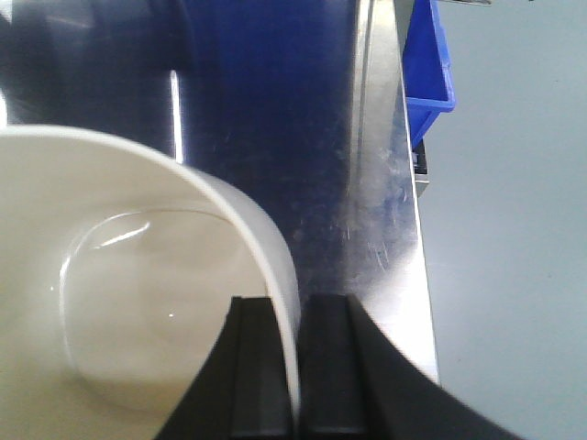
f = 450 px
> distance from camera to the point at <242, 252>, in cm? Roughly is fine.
It's roughly 17 cm from the lens.
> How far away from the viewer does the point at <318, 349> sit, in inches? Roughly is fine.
Looks like 4 in.
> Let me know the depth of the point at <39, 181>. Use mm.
134 mm.
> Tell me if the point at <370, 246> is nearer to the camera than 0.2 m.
No.
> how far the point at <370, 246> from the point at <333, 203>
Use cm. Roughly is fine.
About 4 cm.
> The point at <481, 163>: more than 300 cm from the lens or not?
No.
